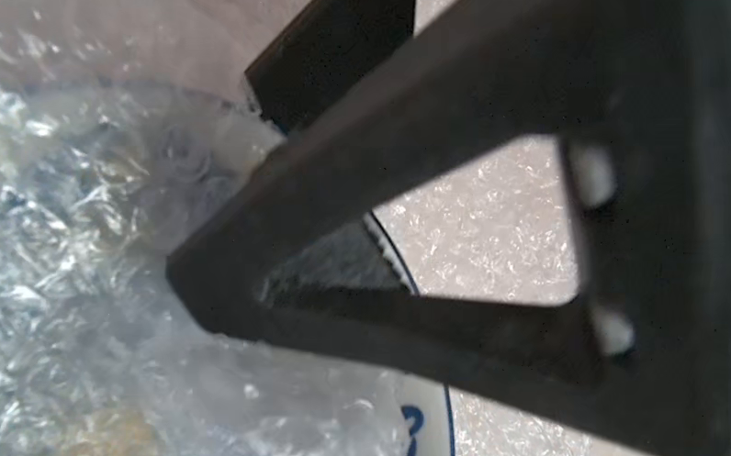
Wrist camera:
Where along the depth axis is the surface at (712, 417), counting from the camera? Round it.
3 in

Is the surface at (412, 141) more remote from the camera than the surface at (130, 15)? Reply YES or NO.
NO

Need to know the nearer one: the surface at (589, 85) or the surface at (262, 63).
the surface at (589, 85)

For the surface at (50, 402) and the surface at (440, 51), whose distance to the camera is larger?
the surface at (50, 402)

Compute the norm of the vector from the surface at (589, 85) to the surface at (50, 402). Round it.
4 in

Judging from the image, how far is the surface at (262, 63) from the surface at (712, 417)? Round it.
4 in

